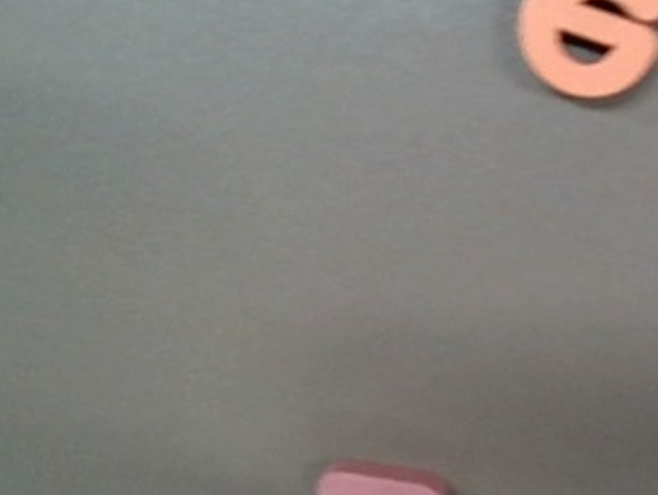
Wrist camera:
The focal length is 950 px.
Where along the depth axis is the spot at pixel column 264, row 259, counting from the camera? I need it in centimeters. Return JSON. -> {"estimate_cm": 19.3}
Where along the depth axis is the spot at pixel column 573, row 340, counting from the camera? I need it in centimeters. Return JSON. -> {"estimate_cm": 18.0}
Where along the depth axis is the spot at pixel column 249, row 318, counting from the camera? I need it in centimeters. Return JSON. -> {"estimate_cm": 19.5}
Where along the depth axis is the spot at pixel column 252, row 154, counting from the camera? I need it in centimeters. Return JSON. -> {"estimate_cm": 19.2}
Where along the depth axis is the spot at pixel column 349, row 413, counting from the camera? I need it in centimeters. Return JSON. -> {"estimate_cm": 19.2}
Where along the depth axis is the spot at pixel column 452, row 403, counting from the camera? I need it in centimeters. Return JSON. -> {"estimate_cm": 18.7}
